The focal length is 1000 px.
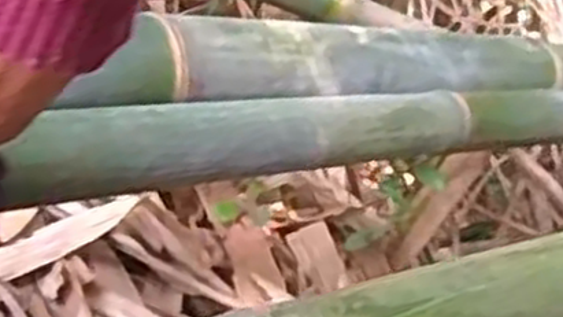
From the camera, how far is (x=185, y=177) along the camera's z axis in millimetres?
634

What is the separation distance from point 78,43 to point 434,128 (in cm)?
49.6

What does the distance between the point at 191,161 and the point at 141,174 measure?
0.134 feet

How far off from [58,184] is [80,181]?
0.02 meters

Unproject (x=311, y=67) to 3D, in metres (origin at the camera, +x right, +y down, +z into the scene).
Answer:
(0.026, -0.078, 0.871)

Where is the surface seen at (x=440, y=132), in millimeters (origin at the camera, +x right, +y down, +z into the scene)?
(127, -22, 826)

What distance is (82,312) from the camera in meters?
0.67

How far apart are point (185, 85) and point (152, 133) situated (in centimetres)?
17.0

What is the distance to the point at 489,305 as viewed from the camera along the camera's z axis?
0.49m

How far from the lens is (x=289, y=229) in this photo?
3.457ft

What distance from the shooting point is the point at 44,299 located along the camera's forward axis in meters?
0.69

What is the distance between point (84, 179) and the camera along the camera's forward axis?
22.76 inches

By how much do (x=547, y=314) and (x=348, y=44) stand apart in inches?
17.69

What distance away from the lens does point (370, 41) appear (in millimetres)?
940

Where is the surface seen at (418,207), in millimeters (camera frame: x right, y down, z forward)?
(165, 59, 1254)

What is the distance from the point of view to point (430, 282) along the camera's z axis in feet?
1.58

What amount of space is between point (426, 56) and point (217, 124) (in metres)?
0.39

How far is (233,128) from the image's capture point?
2.194ft
